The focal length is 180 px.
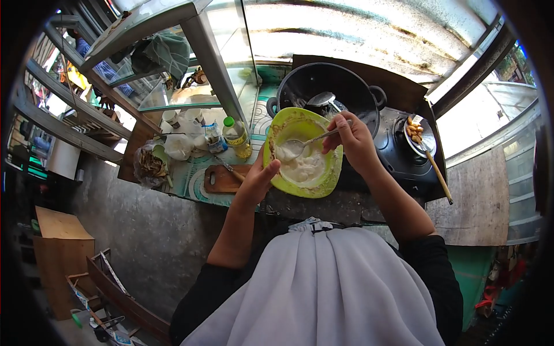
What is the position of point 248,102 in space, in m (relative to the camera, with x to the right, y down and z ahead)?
(-0.129, -0.302, 0.737)

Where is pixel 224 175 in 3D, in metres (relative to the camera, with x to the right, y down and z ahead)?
(-0.216, 0.019, 0.703)

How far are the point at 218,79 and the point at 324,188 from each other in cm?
34.8

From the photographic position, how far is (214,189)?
27.18 inches

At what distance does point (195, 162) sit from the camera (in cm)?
74.0

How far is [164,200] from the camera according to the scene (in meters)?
1.576

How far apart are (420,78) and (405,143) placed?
363 mm

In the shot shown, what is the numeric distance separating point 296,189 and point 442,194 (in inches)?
37.13

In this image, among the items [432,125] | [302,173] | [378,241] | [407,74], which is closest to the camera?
[378,241]

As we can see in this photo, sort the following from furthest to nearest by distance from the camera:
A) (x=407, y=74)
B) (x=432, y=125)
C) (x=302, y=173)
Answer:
(x=432, y=125), (x=407, y=74), (x=302, y=173)

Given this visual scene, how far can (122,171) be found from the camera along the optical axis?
0.603 metres

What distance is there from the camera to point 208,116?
2.507 feet

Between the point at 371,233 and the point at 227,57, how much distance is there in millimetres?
728

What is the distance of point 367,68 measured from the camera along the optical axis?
62.4 cm

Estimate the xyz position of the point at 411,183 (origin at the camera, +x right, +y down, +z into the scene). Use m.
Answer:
(0.612, 0.060, 0.636)

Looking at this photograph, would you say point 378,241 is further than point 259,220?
No

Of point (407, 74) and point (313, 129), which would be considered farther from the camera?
point (407, 74)

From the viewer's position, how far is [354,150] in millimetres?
266

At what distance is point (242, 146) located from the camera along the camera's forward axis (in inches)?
28.03

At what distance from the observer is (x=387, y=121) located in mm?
665

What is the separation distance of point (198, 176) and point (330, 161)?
571 millimetres

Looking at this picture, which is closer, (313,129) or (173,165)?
(313,129)

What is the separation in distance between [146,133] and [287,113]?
0.819m
